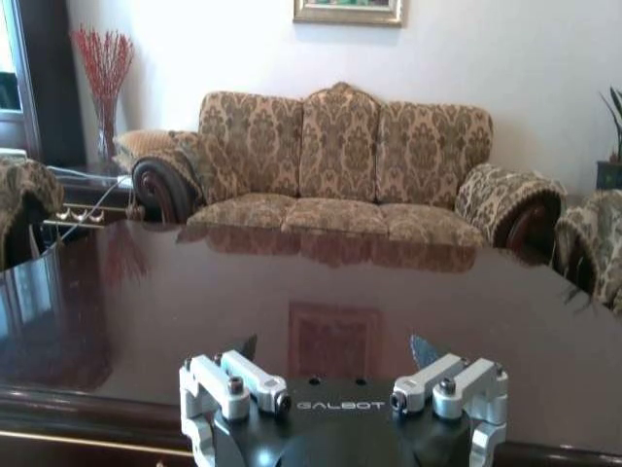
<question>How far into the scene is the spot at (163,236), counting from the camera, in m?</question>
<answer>1.21</answer>
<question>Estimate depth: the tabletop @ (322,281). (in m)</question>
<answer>0.93</answer>
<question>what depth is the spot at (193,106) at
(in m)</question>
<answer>2.55</answer>
